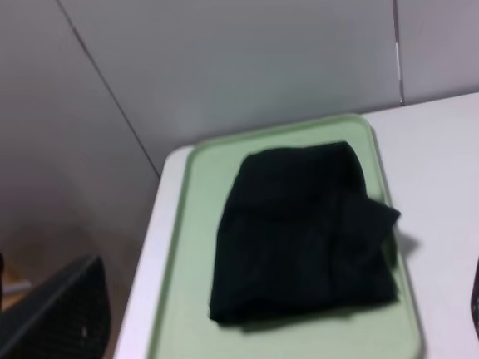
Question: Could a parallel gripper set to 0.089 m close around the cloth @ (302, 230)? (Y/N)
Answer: N.

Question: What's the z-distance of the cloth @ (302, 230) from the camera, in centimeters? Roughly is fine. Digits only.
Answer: 52

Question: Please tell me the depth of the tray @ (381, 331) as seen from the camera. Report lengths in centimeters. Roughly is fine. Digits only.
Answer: 47

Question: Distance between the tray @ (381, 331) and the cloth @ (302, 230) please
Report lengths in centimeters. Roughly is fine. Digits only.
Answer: 12

